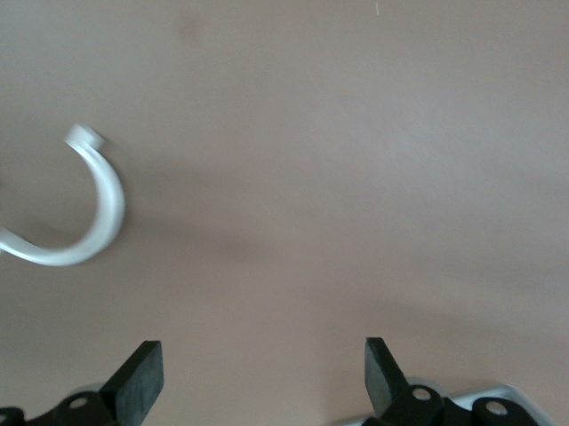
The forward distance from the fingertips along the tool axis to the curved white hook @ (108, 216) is 25.9 cm.
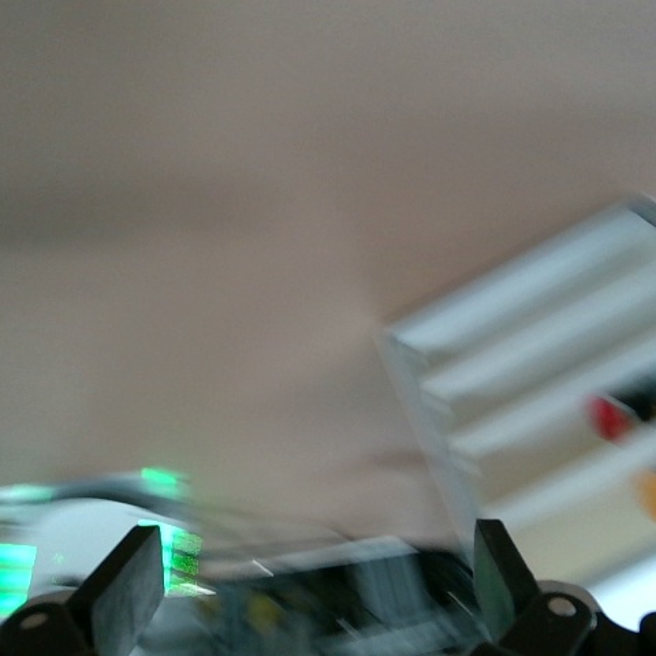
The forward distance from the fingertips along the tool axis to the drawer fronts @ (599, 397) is 25.1 cm.
